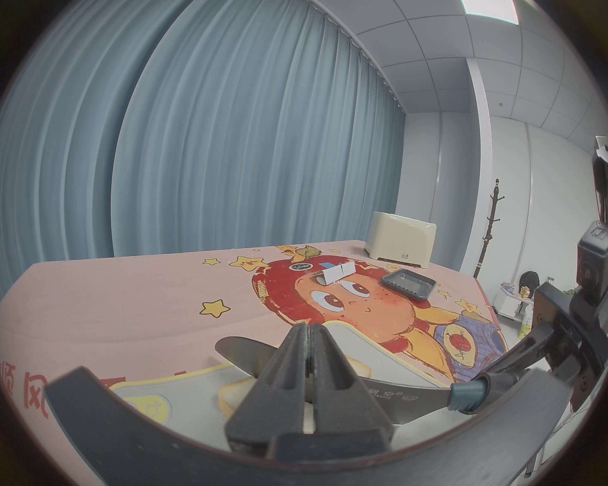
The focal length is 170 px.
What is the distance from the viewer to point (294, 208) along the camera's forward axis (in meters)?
1.125

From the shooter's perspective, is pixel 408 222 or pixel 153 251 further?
pixel 153 251

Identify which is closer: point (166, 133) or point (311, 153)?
point (166, 133)

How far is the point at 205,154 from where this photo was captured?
674mm

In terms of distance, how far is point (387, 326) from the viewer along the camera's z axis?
0.650 feet

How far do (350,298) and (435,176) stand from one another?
2.720m

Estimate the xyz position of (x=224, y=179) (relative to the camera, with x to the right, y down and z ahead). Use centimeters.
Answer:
(-41.3, -32.8, 78.6)

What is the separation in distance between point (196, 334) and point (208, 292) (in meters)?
0.084

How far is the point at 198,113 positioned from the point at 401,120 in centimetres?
281.0

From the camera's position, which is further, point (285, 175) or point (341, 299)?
point (285, 175)

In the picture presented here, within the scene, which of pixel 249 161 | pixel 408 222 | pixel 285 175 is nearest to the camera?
pixel 408 222

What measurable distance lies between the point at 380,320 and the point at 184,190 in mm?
922

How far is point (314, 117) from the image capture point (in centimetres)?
102.6

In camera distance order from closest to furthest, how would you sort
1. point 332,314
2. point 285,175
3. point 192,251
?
1. point 332,314
2. point 192,251
3. point 285,175

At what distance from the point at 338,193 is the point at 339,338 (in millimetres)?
1371

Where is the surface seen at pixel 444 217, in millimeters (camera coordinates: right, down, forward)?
(2005, -346, 1881)

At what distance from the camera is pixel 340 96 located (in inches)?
43.54

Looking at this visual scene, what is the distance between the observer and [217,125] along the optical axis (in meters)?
0.666

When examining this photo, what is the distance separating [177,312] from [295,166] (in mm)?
1064

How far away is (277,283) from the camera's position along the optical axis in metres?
0.283

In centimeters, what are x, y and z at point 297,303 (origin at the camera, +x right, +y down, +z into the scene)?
(-0.9, 9.0, 23.2)

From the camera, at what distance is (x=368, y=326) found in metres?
0.197

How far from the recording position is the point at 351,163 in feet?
4.687
